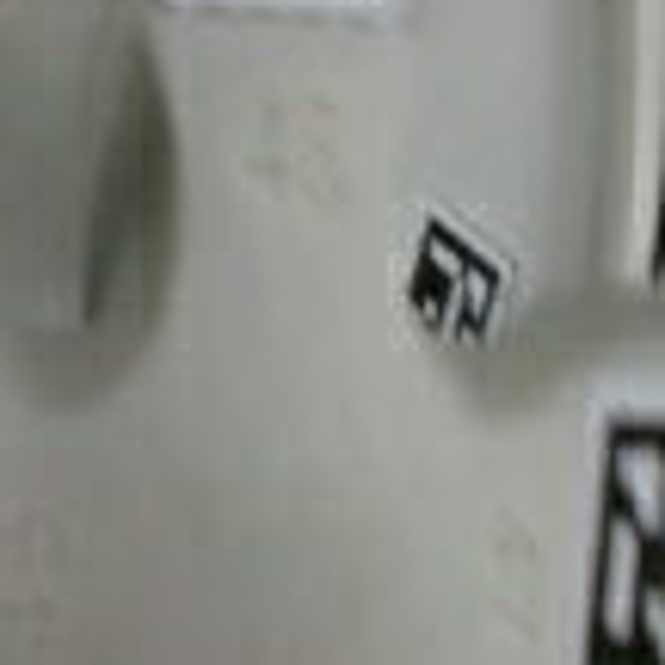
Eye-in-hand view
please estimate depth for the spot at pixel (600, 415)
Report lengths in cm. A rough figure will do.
About 11cm
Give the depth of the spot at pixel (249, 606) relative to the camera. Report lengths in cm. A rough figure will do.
About 10cm
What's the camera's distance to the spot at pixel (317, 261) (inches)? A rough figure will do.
About 4in
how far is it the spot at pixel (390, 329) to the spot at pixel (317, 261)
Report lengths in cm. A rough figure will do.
About 1cm
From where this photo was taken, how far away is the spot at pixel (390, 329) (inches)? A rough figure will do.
About 4in
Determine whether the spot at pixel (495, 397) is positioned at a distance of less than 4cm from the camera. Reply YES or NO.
NO
